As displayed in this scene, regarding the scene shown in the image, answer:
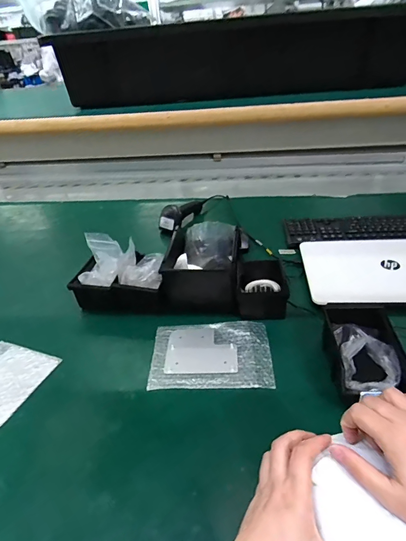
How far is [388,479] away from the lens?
0.304 m

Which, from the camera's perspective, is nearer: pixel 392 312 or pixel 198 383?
pixel 198 383

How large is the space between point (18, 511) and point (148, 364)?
0.282 metres

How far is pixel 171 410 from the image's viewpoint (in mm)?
584

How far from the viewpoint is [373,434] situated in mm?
324

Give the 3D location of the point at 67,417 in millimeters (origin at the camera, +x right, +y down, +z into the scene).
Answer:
(-224, 242, 595)

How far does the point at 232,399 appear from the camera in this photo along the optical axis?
0.592 meters

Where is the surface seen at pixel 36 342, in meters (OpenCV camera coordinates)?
(-0.344, 0.149, 0.746)

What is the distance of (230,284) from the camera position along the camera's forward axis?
2.373ft

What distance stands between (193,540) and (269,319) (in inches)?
16.04

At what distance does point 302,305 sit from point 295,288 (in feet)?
0.159

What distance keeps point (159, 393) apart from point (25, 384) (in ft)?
0.825

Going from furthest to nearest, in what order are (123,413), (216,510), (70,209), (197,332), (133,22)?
(70,209)
(197,332)
(123,413)
(216,510)
(133,22)

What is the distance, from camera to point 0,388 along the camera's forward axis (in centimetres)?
65.3

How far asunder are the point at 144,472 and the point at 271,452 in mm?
245

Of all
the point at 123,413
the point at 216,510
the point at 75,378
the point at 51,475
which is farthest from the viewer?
the point at 75,378

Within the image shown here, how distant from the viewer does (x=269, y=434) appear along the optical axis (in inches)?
20.72

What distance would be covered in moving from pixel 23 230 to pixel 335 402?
1060 mm

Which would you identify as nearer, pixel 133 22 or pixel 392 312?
pixel 133 22

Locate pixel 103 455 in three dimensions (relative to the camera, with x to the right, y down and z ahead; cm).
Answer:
(-14.8, 27.7, 54.0)

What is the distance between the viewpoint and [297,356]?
0.655 metres

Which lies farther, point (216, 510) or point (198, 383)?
point (198, 383)

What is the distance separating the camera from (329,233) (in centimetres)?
97.5
